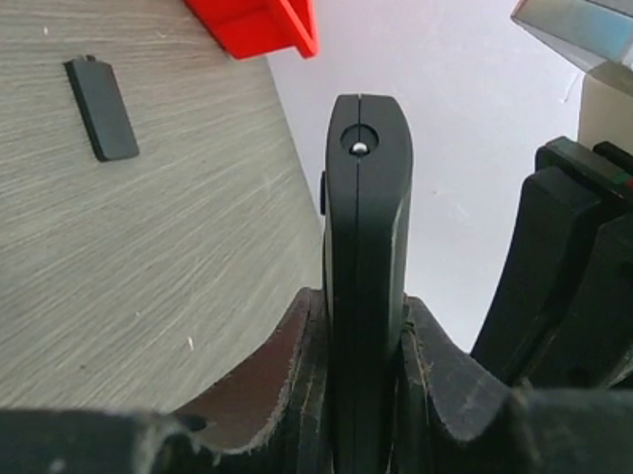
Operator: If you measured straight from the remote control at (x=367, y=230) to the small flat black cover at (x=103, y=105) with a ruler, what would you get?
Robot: ~0.306m
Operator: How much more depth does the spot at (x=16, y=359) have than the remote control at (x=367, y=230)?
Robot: Roughly 0.171m.
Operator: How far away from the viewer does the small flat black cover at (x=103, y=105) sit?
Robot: It's 0.363m away.
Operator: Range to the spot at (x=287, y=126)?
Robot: I'd say 0.703m.
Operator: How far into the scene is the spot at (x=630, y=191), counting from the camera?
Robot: I'd estimate 0.152m.
